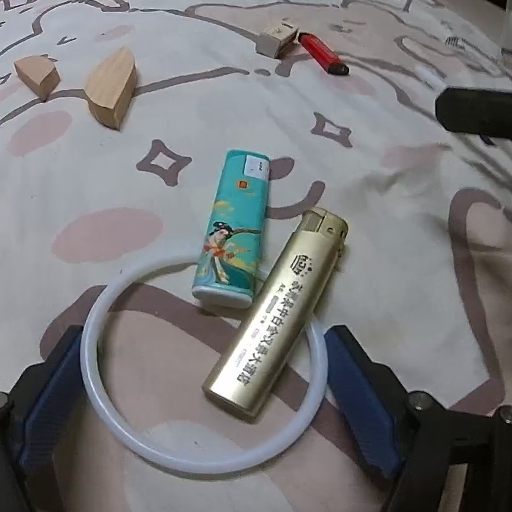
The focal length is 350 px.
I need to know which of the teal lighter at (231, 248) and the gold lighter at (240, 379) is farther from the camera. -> the teal lighter
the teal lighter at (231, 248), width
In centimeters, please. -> around 2 centimeters
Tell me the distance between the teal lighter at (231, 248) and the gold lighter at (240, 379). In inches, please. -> around 2 inches
